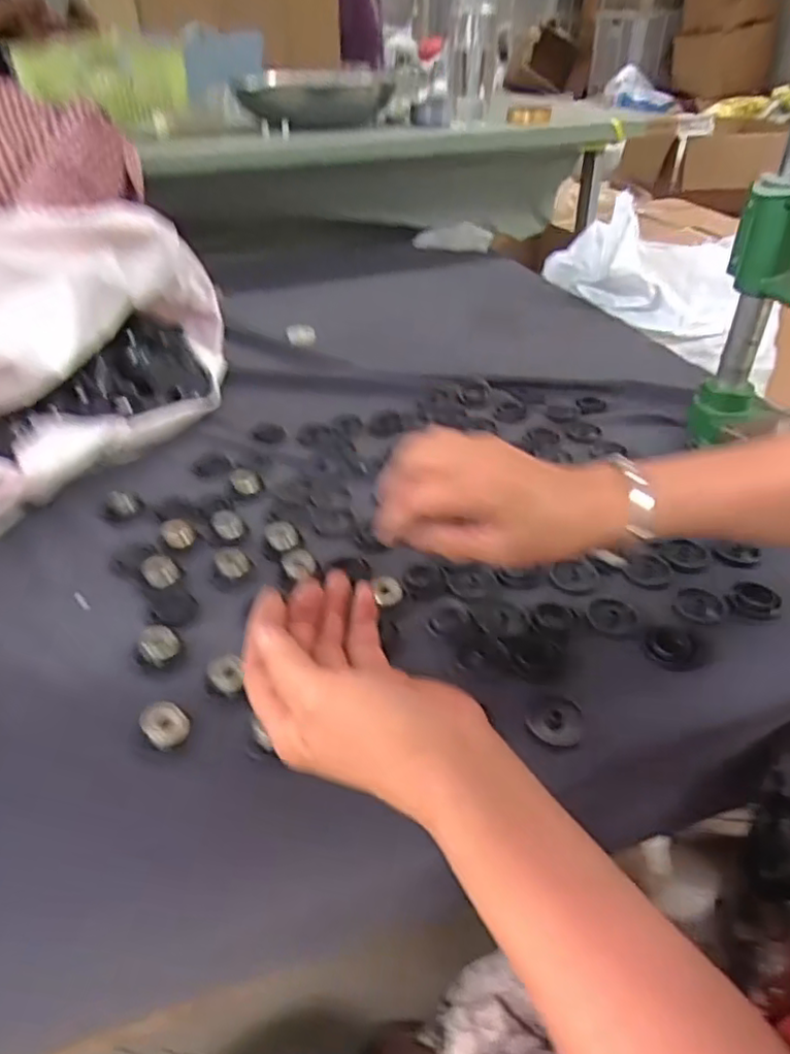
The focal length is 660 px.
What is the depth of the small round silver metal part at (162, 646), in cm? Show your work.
Opposite edges: (136, 647), (182, 646)
Real size ≈ 2.9 cm
Apparent size = √((182 - 136)² + (647 - 646)²) = 46 px
Distance = focal length · real size / apparent size = 660 · 2.9 / 46 = 41.6 cm
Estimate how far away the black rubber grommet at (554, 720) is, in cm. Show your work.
Opposite edges: (525, 723), (583, 723)
Real size ≈ 3.4 cm
Apparent size = 583 - 525 = 58 px
Distance = focal length · real size / apparent size = 660 · 3.4 / 58 = 38.7 cm
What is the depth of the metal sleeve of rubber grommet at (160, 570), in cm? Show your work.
Opposite edges: (140, 572), (180, 572)
Real size ≈ 2.9 cm
Apparent size = 180 - 140 = 40 px
Distance = focal length · real size / apparent size = 660 · 2.9 / 40 = 47.9 cm
